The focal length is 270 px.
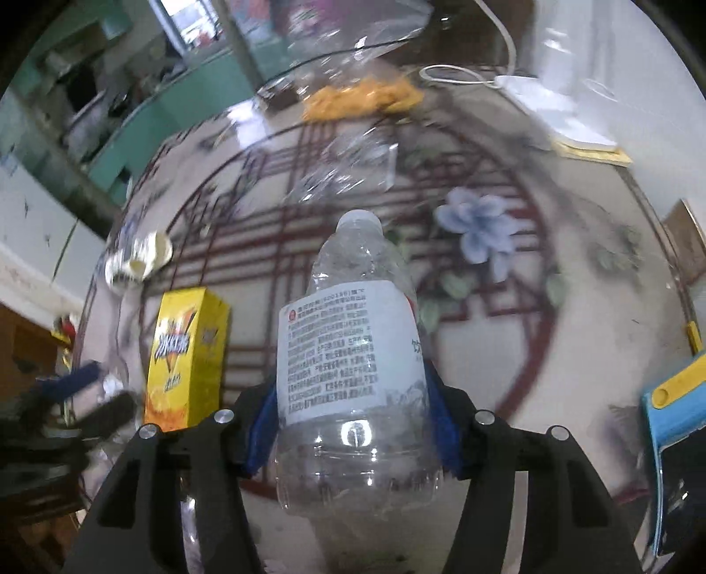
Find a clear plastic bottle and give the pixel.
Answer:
(348, 353)

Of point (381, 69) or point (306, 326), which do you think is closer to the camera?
point (306, 326)

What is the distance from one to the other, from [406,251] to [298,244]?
94mm

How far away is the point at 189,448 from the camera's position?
0.201 ft

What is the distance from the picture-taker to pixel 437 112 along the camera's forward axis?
286mm

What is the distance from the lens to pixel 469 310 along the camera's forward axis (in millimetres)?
179

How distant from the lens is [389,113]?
0.977 feet

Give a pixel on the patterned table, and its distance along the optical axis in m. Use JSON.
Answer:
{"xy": [573, 335], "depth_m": 0.152}

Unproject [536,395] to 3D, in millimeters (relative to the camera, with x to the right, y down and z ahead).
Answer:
(123, 66, 144)

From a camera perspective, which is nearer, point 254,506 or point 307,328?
point 307,328

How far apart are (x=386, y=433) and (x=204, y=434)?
0.186ft

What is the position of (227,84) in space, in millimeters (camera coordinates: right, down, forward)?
(-1131, -1913, 1667)

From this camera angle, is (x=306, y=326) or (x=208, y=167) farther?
(x=208, y=167)

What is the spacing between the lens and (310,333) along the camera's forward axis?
0.100 metres

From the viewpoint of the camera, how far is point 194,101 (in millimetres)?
1729

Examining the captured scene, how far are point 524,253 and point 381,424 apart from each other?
18.4 cm

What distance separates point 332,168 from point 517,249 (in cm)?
19.8

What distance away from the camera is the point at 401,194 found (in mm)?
234

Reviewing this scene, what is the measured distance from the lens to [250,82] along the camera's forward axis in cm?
73.5
